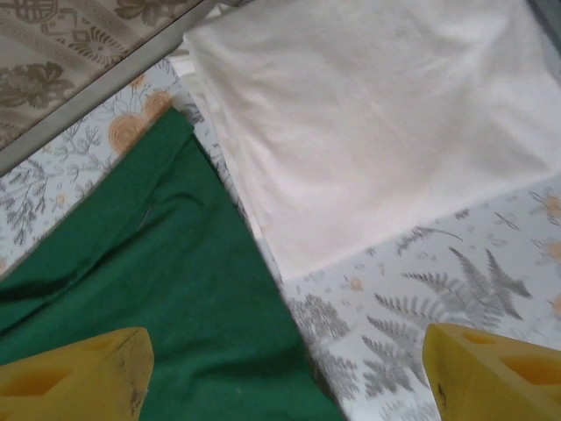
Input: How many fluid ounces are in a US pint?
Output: There are 16 US fluid ounces in a US pint.
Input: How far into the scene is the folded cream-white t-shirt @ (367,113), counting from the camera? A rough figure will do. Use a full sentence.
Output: The camera's distance to the folded cream-white t-shirt @ (367,113) comes out to 26 cm.
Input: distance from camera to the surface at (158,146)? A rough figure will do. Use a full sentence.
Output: The range from the camera to the surface at (158,146) is 31 cm.
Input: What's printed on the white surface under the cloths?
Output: Grey ferns and leaves with orange flowers
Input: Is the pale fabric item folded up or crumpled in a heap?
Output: It's folded up and lying flat.
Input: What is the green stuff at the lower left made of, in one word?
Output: Fabric
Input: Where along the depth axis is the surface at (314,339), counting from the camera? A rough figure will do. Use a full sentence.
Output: Measured from the camera, the surface at (314,339) is 30 cm away.
